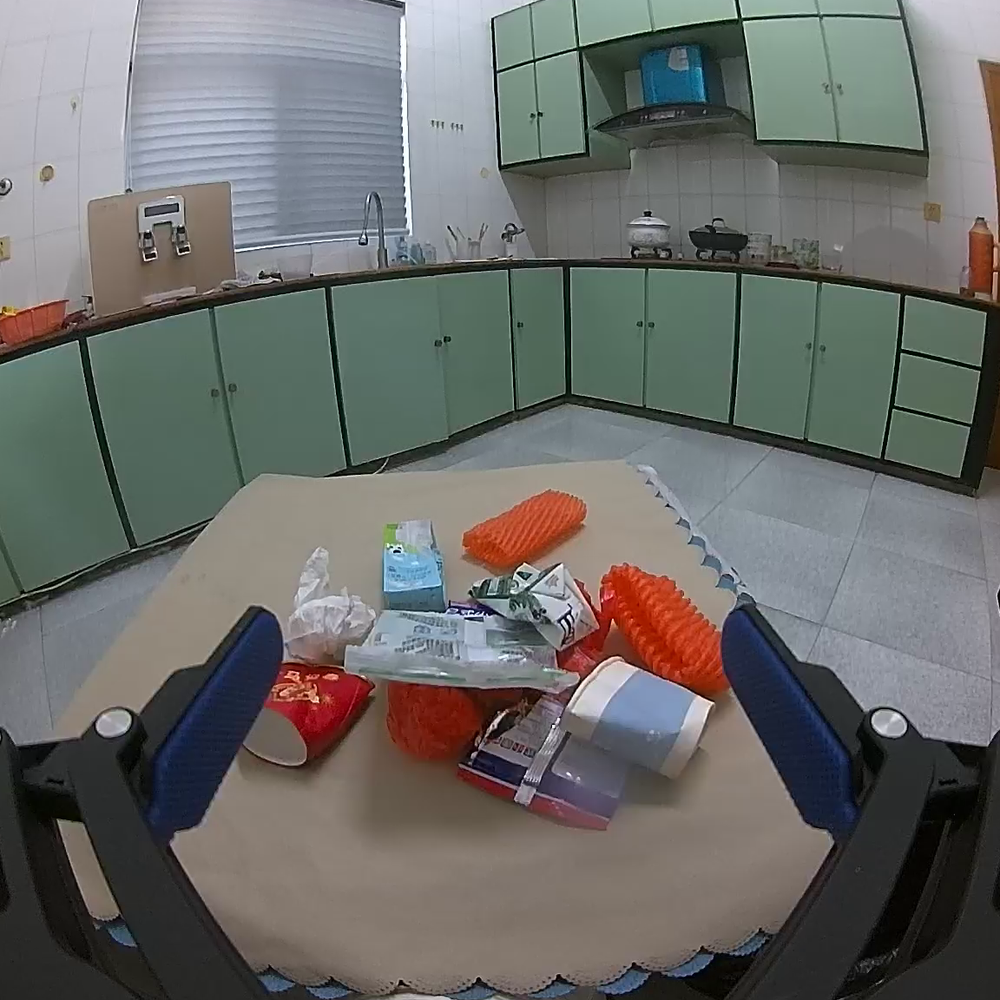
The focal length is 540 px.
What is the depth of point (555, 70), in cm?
229.7
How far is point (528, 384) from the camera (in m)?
2.58
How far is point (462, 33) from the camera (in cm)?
231.5
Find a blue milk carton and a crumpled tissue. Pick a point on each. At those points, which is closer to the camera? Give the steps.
Blue milk carton: pixel (413, 565), depth ≈ 45.0 cm
Crumpled tissue: pixel (322, 617), depth ≈ 33.7 cm
Comparison: 33.7 < 45.0
Answer: crumpled tissue
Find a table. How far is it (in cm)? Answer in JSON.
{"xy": [344, 878], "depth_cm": 20.7}
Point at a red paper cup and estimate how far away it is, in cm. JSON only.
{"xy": [309, 708], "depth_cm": 28.7}
